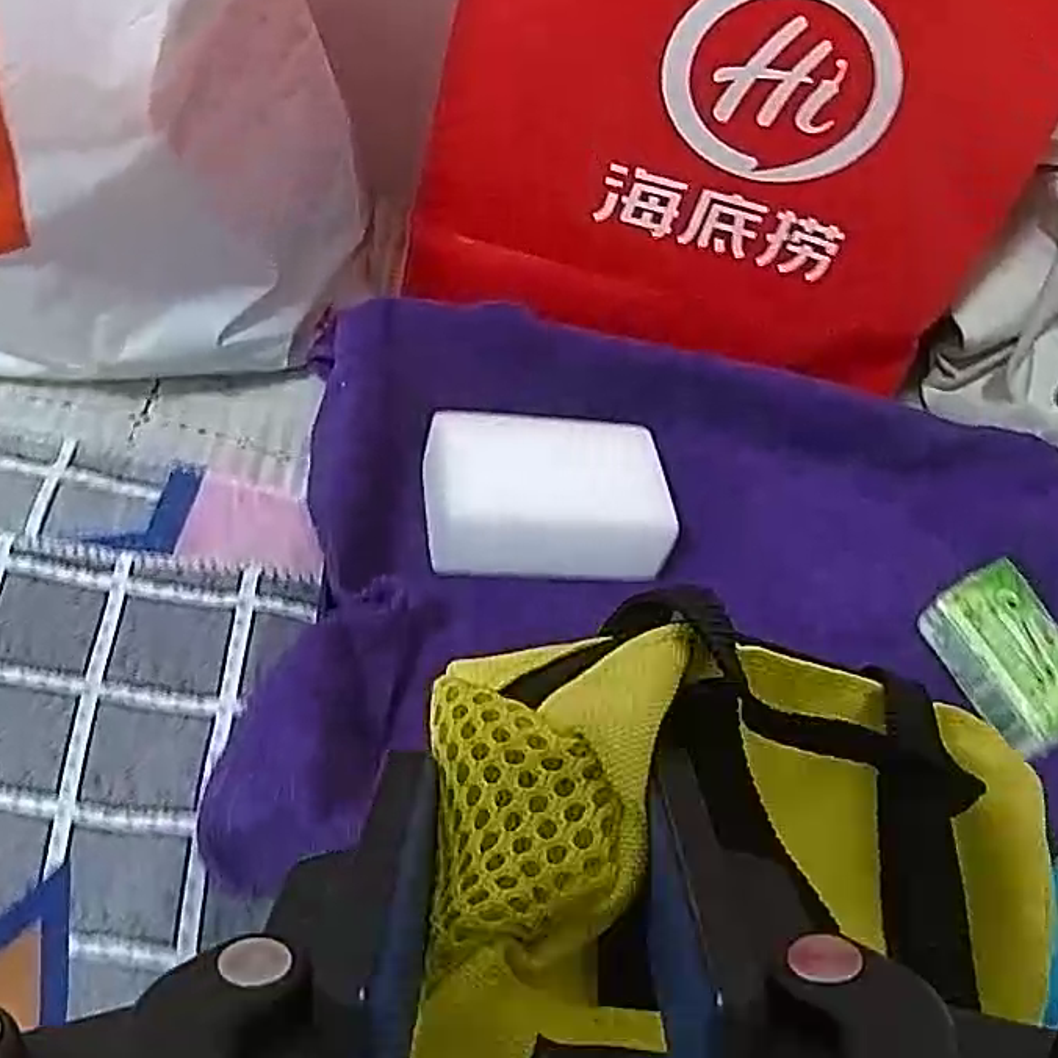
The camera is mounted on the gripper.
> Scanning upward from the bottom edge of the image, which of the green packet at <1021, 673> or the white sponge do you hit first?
The green packet
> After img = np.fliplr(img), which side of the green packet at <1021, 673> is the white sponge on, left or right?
Right
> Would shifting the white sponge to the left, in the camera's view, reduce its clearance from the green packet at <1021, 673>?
No
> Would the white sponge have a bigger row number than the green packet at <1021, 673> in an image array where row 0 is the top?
No
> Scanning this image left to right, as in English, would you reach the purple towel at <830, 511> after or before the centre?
After
